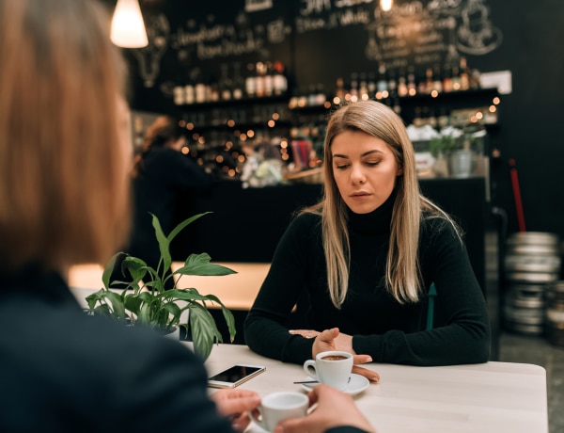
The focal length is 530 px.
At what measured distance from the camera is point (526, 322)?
184 inches

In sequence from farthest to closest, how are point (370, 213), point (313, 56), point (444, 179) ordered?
point (313, 56)
point (444, 179)
point (370, 213)

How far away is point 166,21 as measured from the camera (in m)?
7.26

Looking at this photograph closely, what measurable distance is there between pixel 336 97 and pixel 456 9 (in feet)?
5.02

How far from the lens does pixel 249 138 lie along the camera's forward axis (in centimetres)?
660

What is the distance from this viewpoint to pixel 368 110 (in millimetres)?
1827

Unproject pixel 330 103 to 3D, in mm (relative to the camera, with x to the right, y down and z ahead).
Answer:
(536, -1254, 5906)

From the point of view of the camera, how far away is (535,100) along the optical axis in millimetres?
5273

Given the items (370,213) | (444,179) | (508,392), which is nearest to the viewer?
(508,392)

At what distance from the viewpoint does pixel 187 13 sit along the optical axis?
7.12 metres

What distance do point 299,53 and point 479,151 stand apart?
3763 millimetres

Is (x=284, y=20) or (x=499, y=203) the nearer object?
(x=499, y=203)

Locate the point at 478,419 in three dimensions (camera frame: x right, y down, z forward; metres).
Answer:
(0.37, 0.38, 1.00)

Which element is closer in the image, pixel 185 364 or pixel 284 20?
pixel 185 364

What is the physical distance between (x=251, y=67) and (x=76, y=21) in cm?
641

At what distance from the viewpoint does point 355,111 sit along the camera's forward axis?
72.2 inches

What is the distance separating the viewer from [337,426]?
72 centimetres

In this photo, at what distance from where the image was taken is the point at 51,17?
1.59 ft

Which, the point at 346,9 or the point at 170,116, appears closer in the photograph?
the point at 346,9

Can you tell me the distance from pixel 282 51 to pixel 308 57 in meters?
0.38

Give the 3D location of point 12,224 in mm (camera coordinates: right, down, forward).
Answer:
(-237, 7, 469)

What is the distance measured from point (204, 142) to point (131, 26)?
298 centimetres

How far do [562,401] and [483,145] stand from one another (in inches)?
63.0
